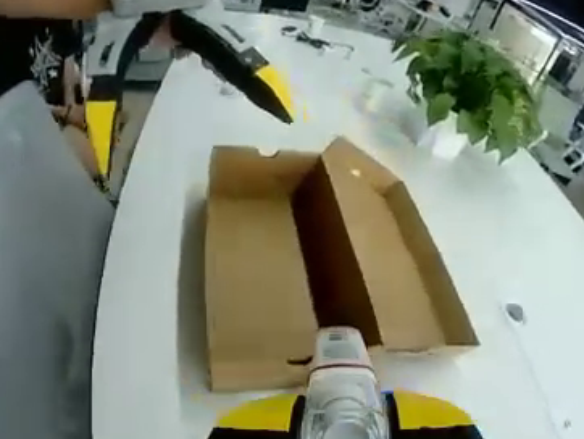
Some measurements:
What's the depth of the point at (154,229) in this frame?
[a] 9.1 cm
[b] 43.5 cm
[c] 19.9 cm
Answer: [b] 43.5 cm
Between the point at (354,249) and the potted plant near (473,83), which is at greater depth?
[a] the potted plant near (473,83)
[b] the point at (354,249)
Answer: [a] the potted plant near (473,83)
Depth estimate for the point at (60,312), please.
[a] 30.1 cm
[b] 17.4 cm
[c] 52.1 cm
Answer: [a] 30.1 cm
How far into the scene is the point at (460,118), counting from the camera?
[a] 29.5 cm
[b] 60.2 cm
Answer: [b] 60.2 cm
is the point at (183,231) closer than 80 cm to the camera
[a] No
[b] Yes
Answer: [b] Yes
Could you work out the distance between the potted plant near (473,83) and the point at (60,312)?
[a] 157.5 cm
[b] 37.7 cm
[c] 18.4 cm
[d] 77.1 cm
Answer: [d] 77.1 cm
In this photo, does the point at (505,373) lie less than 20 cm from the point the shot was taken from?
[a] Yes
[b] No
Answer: [b] No
